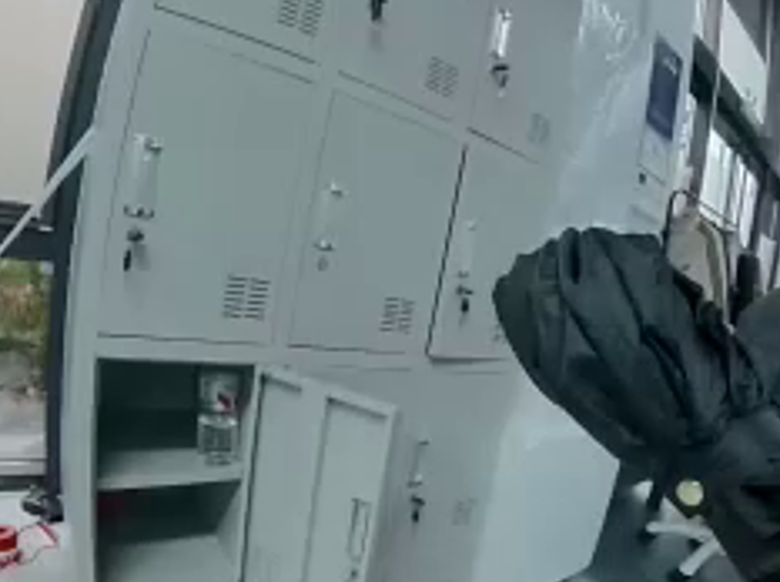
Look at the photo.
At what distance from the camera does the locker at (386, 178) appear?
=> about 0.879 m
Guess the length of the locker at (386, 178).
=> about 0.428 m
